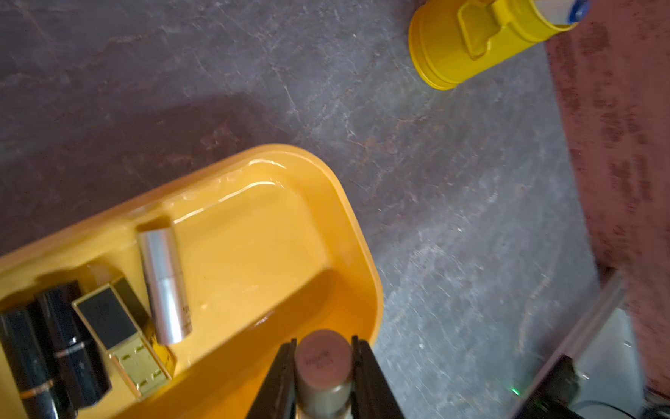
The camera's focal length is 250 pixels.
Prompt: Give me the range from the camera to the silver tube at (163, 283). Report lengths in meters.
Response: The camera is 0.172 m from the silver tube at (163, 283).

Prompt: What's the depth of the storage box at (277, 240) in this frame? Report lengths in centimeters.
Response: The camera is 22.6 cm from the storage box at (277, 240).

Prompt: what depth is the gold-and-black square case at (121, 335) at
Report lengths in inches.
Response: The camera is 6.3 in from the gold-and-black square case at (121, 335).

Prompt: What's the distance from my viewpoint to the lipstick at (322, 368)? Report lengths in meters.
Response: That's 0.081 m.

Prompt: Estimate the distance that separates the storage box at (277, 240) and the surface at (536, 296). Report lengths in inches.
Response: Roughly 16.2 in.

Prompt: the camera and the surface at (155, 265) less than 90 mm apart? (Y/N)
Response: N

